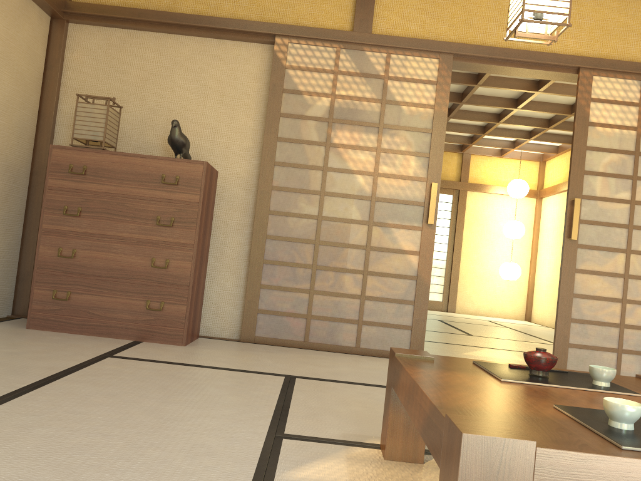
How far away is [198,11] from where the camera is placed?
4215 millimetres

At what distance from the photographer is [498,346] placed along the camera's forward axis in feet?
17.8

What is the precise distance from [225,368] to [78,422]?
117cm

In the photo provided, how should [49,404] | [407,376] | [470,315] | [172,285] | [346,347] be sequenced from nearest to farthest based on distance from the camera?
[407,376]
[49,404]
[172,285]
[346,347]
[470,315]

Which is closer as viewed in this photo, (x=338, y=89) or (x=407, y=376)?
(x=407, y=376)

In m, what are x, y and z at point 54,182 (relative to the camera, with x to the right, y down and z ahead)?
(-1.71, -0.37, 3.57)

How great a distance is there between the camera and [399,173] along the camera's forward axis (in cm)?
406

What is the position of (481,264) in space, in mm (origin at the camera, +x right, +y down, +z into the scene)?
(2915, 436, 10037)

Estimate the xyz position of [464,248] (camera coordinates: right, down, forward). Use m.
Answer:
(2.60, 0.15, 10.05)

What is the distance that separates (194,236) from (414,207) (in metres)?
1.59

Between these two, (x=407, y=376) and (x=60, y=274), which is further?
(x=60, y=274)

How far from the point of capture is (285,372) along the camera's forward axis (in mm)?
3044

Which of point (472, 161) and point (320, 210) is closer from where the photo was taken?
point (320, 210)

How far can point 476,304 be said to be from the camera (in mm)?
10011

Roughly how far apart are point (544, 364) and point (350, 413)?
0.95 m

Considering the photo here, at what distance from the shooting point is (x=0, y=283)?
12.7 feet

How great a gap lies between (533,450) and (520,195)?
9.07m

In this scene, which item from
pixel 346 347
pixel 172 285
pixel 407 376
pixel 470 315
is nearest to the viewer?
pixel 407 376

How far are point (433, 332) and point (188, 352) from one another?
3.49 m

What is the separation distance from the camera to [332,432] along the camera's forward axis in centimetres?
205

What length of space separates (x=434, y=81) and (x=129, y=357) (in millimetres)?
2816

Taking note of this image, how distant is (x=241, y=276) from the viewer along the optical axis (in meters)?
4.13

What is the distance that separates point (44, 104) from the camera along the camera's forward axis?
413cm
